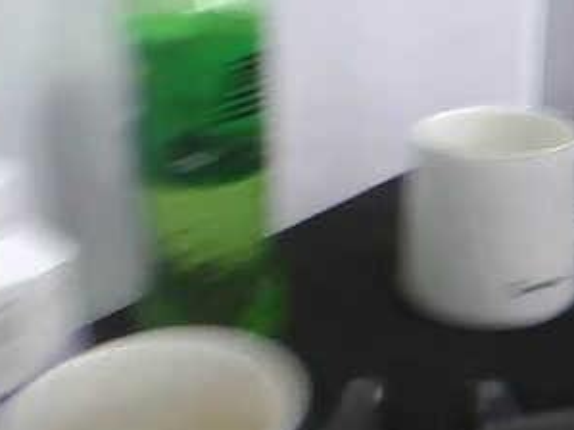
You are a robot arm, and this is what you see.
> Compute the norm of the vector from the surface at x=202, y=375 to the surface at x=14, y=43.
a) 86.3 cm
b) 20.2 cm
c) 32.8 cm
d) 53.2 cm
b
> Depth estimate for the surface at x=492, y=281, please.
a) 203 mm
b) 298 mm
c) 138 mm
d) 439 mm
d
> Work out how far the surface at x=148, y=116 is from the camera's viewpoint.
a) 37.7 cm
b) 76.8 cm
a
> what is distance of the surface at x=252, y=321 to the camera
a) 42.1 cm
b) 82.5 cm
a
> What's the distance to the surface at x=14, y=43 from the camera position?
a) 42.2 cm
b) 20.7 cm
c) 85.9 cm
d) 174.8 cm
a
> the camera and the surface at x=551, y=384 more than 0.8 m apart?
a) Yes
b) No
b
